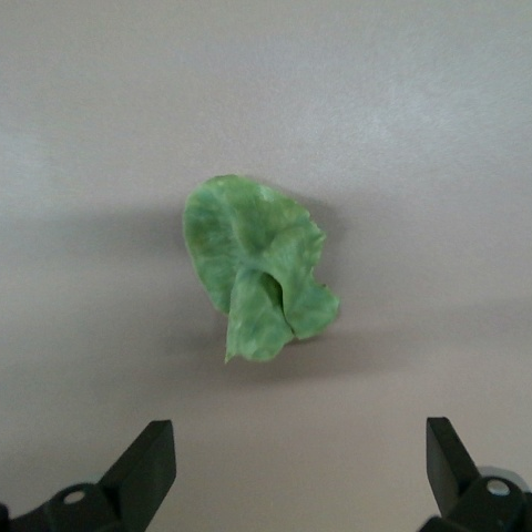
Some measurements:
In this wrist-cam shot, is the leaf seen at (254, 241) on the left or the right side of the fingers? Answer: left
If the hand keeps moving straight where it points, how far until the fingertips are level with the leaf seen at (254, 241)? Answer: 94 millimeters
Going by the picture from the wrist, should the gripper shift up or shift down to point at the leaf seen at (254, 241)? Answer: up
